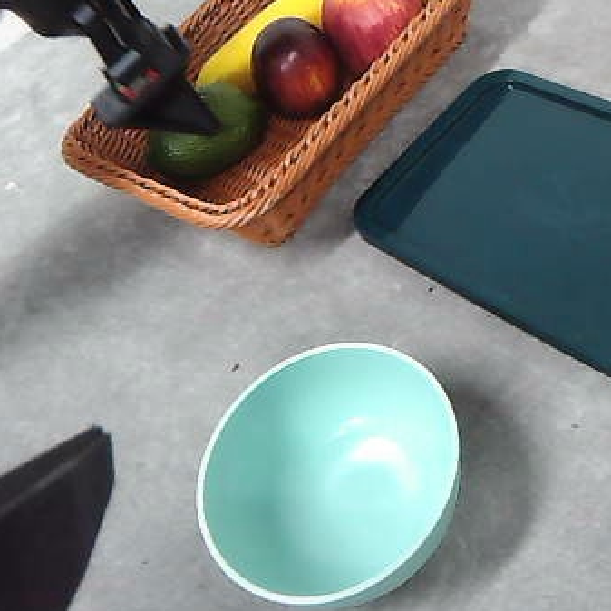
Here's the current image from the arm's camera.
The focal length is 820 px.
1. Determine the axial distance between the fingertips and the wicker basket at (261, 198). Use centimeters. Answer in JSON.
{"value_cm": 34.0}
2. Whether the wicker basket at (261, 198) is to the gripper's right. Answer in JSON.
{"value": false}
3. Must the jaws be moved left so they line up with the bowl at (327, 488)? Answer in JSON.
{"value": true}
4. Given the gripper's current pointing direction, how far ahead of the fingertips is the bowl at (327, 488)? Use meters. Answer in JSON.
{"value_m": 0.228}
